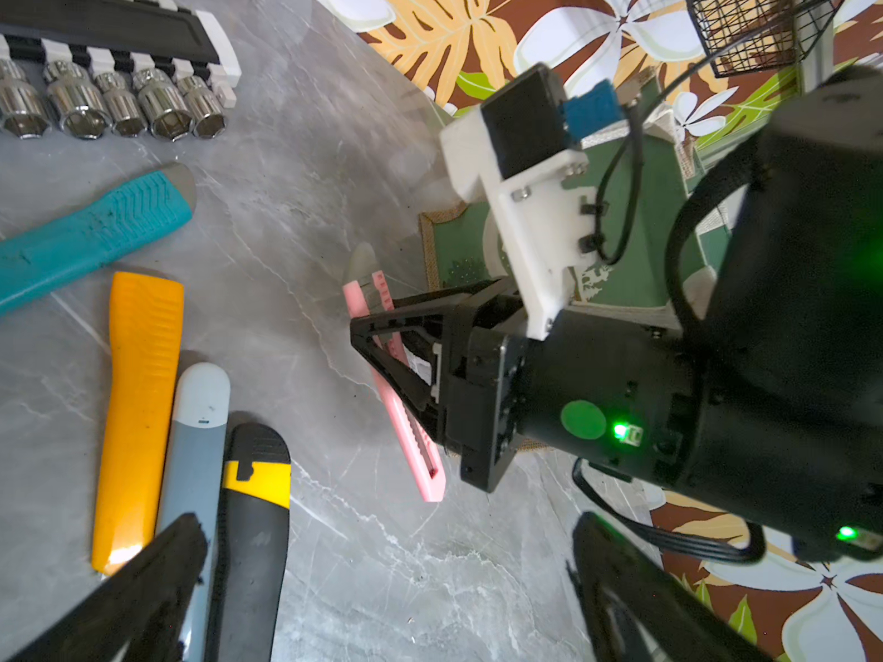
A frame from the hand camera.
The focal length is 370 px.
<question>The teal knife located at (28, 265) — how far ahead of the fingertips along the approach axis?
A) 201 mm
B) 107 mm</question>
<answer>B</answer>
<question>Relative to the gripper's current aim, how far over and up or down is the teal knife located at (28, 265)?
A) 169 mm to the right, then 31 mm down
B) 169 mm to the right, then 31 mm up
C) 169 mm to the left, then 31 mm down
D) 169 mm to the left, then 31 mm up</question>
<answer>D</answer>
